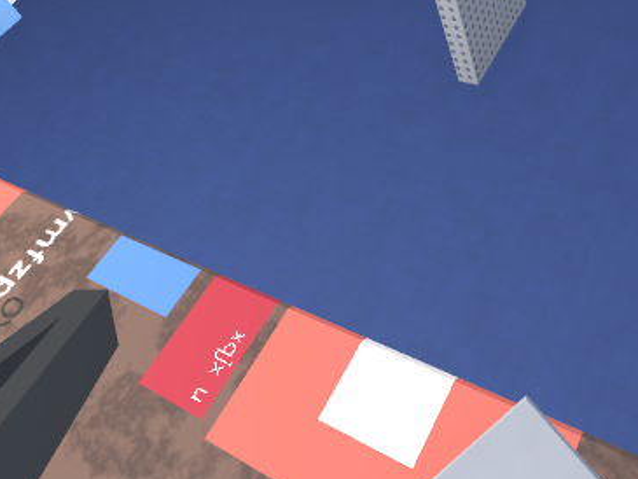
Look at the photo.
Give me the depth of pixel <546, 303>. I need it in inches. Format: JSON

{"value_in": 43.6}

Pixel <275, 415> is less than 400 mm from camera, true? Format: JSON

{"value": true}

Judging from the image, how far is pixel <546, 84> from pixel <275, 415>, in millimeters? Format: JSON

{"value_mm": 1275}

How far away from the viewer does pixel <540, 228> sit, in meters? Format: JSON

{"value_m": 1.183}

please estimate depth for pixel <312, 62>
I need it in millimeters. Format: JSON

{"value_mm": 1664}

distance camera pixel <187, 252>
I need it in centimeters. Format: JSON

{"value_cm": 146.7}

